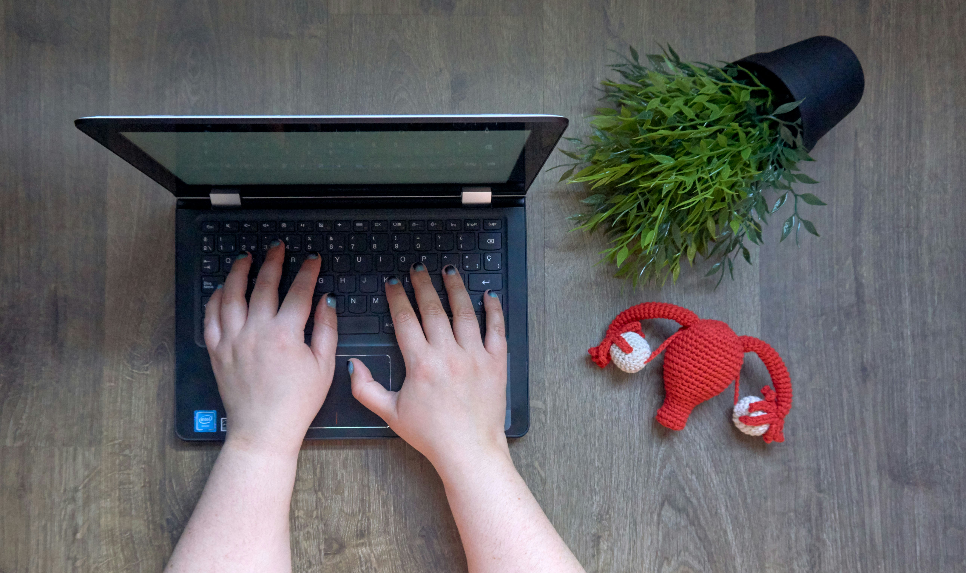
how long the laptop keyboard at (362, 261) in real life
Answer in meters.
0.238 m
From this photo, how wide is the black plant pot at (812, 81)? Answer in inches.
3.4 in
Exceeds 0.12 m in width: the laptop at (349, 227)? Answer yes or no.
yes
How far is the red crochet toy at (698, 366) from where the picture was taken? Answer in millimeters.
518 mm
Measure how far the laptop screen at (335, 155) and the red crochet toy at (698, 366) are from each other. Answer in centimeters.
31.0 cm
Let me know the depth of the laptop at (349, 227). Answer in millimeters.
530 mm
